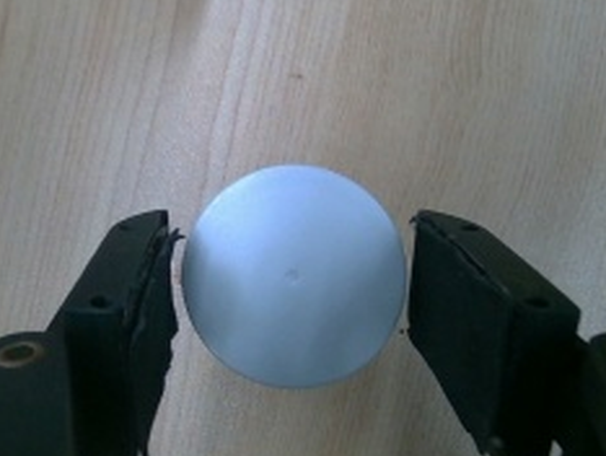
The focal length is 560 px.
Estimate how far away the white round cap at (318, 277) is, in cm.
8.4
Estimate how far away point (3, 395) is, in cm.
6.1
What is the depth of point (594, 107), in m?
0.147
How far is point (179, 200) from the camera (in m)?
0.157
